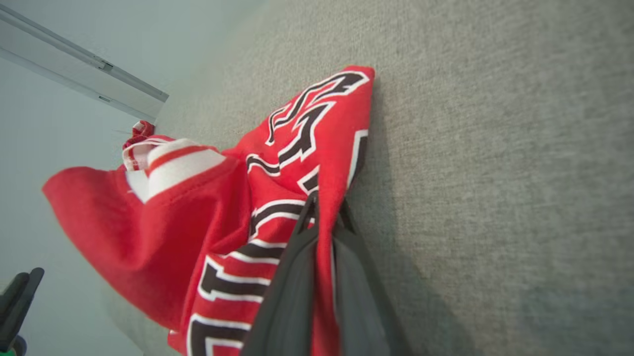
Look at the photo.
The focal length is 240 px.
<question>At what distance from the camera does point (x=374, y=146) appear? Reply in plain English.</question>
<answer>The estimated depth of point (x=374, y=146) from the camera is 0.110 m.</answer>
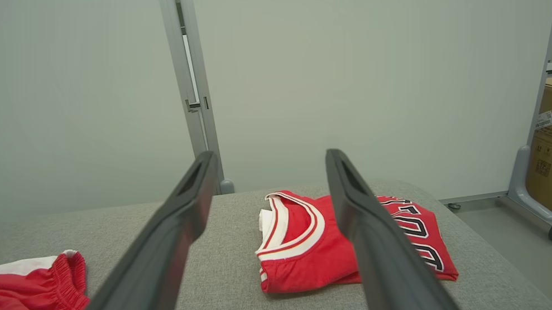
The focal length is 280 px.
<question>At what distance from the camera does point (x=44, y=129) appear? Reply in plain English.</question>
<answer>The estimated depth of point (x=44, y=129) from the camera is 0.635 m.</answer>
